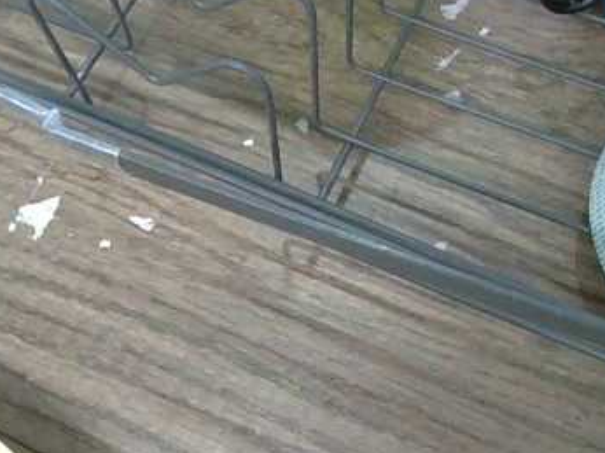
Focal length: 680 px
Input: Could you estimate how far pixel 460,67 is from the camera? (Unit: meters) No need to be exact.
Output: 0.29 m
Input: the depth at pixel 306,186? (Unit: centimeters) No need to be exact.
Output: 27 cm
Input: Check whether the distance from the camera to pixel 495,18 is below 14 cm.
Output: No
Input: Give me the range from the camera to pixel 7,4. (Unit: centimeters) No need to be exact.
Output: 32 cm
